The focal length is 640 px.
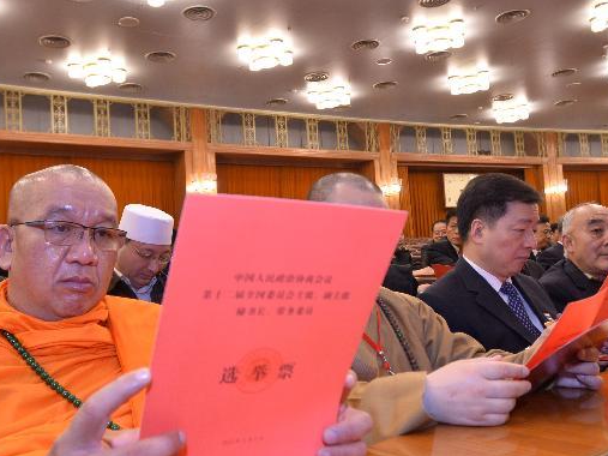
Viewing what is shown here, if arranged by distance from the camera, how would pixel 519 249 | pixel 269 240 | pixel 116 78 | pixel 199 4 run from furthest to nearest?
pixel 116 78, pixel 199 4, pixel 519 249, pixel 269 240

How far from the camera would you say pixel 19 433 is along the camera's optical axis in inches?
40.9

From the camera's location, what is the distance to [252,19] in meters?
6.66

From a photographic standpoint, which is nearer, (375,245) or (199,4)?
(375,245)

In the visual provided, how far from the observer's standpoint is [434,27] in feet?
23.0

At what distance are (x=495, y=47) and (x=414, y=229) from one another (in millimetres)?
4781

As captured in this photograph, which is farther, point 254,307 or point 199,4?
point 199,4

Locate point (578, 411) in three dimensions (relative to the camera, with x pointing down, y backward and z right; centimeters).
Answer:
(29, -97, 43)

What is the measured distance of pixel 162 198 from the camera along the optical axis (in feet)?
32.8

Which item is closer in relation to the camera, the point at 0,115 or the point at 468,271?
the point at 468,271

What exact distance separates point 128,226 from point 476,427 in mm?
2711

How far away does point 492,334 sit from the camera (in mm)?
2110

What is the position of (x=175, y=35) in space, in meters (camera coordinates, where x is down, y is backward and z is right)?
(-2.00, -6.98, -1.33)

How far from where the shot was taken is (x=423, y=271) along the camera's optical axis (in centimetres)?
589

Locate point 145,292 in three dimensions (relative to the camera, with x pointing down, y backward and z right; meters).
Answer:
(0.34, -3.38, -0.82)

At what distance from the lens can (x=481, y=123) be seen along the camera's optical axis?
38.5 ft

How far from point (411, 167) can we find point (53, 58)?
21.6ft

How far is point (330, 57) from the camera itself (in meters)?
7.86

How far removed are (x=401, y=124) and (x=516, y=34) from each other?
3.93 meters

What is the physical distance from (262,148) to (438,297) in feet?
26.6

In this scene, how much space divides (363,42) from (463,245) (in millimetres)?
5479

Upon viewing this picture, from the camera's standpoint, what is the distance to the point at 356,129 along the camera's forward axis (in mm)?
10970

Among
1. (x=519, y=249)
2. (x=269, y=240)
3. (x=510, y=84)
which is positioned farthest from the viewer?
(x=510, y=84)
